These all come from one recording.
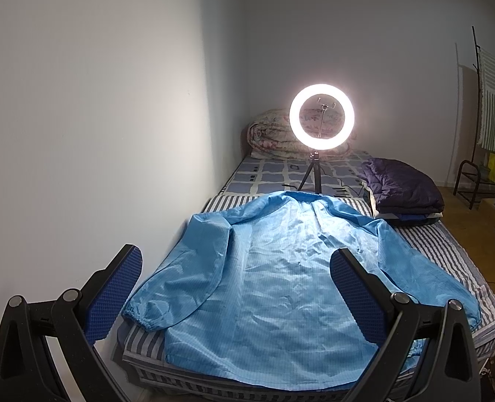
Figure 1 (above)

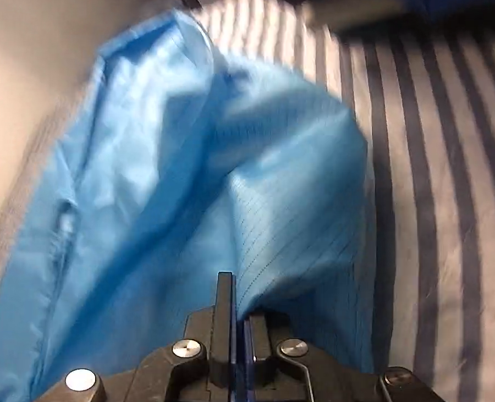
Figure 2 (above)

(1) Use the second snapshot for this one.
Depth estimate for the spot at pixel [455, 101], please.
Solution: 17.0 cm
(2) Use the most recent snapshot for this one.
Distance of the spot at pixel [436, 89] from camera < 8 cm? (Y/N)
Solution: N
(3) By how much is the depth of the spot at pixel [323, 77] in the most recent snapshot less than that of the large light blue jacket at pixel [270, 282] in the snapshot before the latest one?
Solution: 29.0 cm
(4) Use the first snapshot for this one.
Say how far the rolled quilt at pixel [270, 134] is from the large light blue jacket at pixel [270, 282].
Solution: 117.1 cm
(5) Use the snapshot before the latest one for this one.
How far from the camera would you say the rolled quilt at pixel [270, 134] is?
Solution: 150.2 cm
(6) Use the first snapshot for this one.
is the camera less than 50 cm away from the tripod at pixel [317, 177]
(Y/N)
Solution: N
